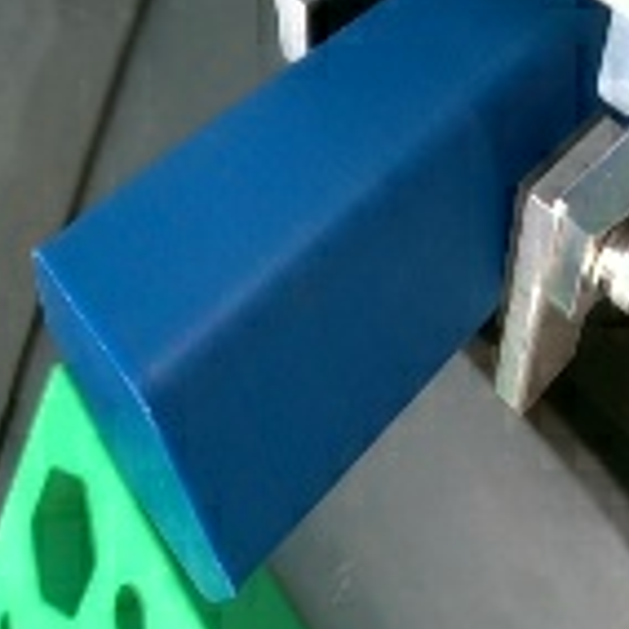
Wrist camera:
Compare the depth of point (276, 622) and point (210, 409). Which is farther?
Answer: Point (276, 622) is further away.
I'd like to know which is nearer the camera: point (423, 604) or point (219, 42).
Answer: Point (423, 604) is closest.
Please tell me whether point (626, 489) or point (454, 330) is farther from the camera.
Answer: Point (626, 489) sits farther back.
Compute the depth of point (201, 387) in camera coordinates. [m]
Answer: I'd estimate 0.096m.
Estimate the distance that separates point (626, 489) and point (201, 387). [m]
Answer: Close to 0.111m.
